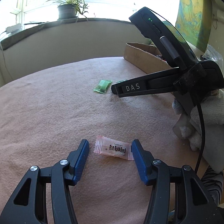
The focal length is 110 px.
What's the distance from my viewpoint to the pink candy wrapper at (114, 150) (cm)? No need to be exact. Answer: 12 cm
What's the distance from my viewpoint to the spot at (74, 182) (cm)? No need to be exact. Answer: 6 cm
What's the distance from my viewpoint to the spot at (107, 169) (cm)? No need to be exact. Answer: 10 cm
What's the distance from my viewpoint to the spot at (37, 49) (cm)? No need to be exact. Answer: 44 cm
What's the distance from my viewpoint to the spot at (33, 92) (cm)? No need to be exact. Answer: 19 cm
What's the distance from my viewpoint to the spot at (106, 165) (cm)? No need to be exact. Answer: 11 cm
